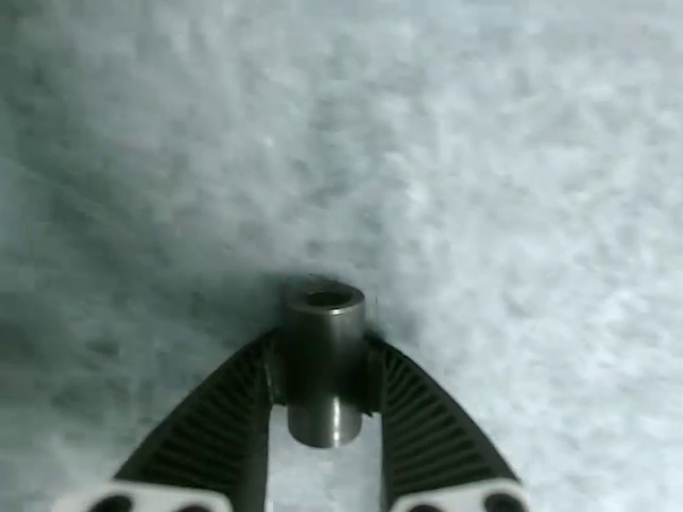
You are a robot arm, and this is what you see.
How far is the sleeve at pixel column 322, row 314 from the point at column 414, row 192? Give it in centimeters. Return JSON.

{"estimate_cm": 3.5}

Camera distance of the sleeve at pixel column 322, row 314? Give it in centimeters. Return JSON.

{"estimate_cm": 10.6}

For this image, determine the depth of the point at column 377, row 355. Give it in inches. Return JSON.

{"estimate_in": 4.5}

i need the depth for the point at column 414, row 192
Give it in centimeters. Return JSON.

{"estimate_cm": 11.2}

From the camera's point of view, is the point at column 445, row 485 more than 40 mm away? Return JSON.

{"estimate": true}

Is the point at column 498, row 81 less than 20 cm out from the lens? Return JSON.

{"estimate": true}

